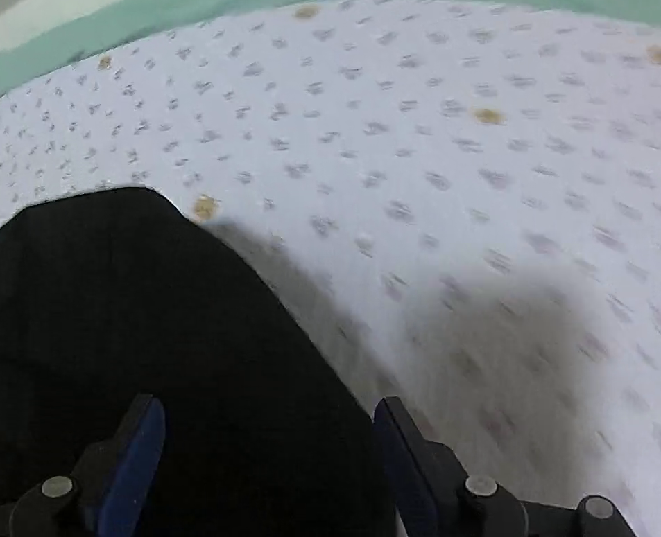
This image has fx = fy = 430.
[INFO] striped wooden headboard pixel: Not visible.
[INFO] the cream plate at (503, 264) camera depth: Not in frame.
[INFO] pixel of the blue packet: No blue packet visible.
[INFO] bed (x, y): (514, 165)
